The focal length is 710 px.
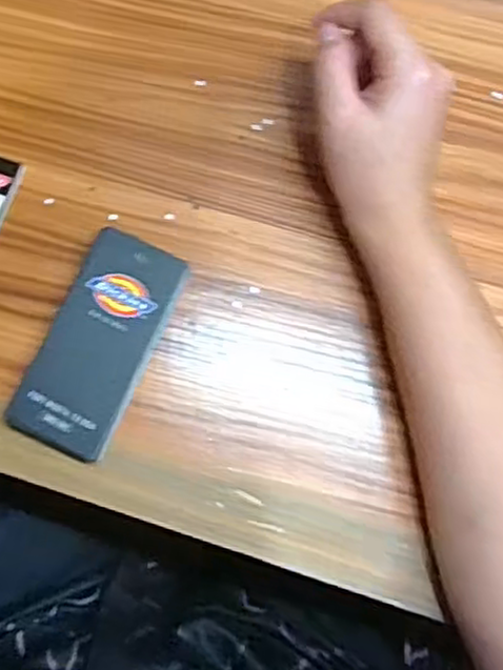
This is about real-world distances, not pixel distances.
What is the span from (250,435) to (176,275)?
0.089 metres

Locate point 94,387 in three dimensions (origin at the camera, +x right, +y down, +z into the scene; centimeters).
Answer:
(-7.9, 2.4, 35.9)

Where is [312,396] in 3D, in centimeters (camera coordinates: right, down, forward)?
(2.9, 2.8, 38.2)

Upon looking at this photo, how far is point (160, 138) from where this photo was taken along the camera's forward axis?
39.7 cm

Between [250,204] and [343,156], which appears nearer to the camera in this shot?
[343,156]

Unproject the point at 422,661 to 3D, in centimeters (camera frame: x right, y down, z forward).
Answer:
(10.0, 19.0, 49.7)

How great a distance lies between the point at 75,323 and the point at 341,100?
0.174m

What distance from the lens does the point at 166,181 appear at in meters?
0.394

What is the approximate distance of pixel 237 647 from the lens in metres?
0.453

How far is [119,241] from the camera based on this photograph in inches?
14.50

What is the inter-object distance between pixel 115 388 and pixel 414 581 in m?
0.164

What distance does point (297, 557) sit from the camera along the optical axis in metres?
0.370

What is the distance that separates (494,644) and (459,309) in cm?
13.5

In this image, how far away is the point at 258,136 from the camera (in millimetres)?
403

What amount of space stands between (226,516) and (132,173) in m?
0.186

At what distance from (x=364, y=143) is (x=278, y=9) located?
0.458 feet

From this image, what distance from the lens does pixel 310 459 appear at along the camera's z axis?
0.378 metres

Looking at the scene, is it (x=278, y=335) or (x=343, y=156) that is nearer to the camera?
(x=343, y=156)

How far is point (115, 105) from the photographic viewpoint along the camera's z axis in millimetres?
396

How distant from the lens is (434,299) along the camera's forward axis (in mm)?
347
